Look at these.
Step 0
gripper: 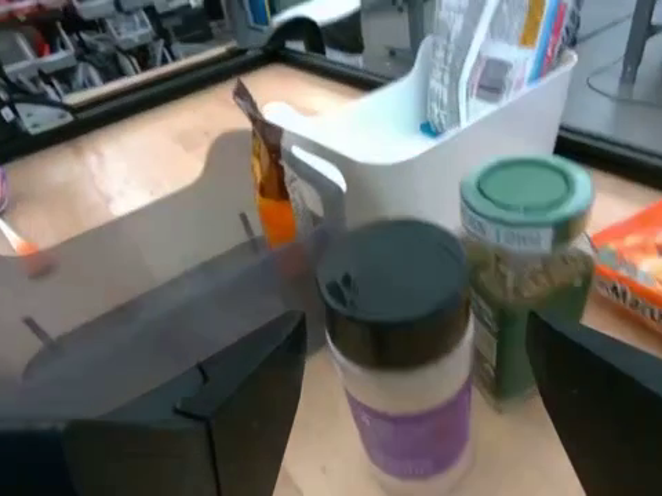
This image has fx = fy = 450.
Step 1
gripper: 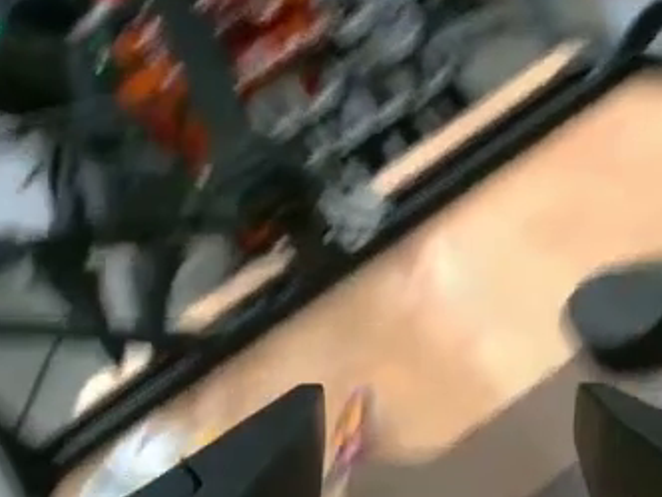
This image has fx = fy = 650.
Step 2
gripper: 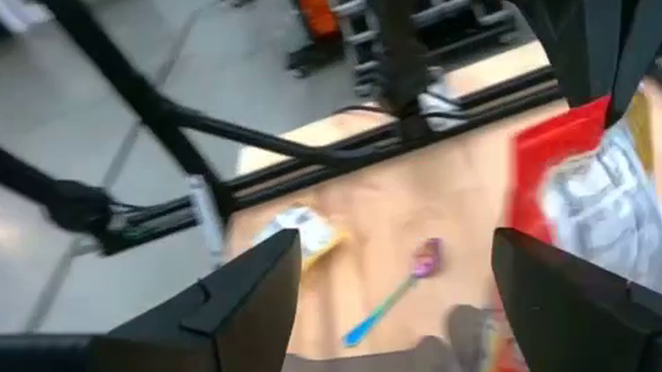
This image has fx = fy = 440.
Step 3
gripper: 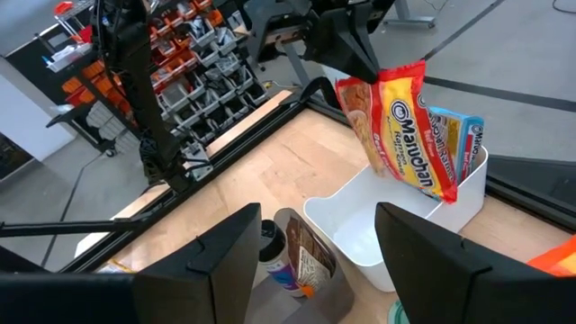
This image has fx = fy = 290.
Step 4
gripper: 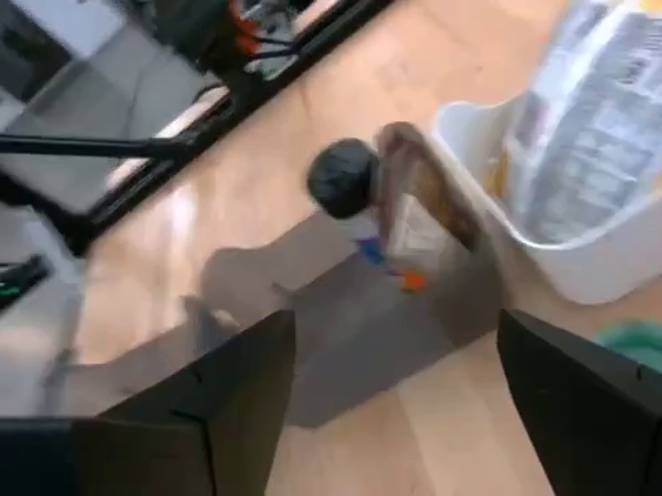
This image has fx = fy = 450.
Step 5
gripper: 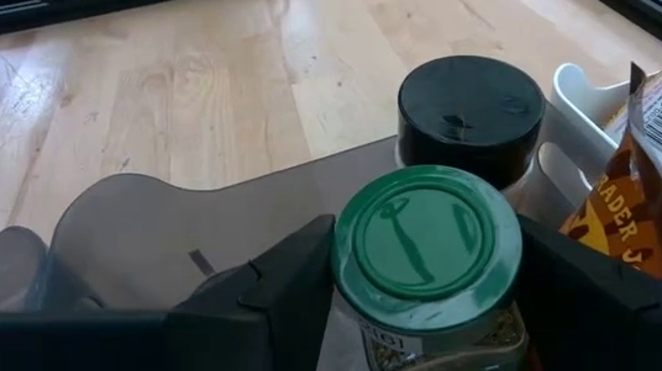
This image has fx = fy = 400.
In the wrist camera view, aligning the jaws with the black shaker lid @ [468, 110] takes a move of 1 inch to the right and 1 inch up.
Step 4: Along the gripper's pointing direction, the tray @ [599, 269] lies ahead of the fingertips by 4 inches.
